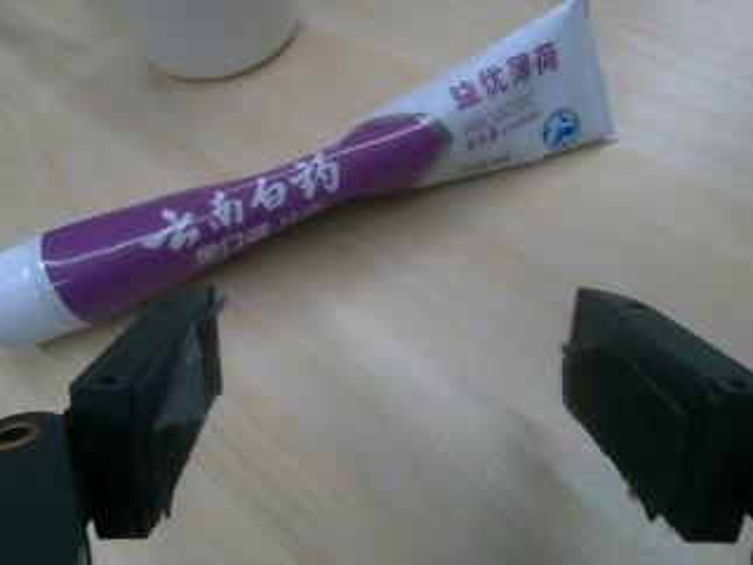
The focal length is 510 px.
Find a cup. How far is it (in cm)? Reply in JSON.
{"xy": [205, 38], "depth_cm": 19.0}
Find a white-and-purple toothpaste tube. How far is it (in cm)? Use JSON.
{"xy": [514, 109], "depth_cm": 14.7}
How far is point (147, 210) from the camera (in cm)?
13.6
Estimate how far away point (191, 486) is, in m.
0.126
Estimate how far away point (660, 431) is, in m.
0.070
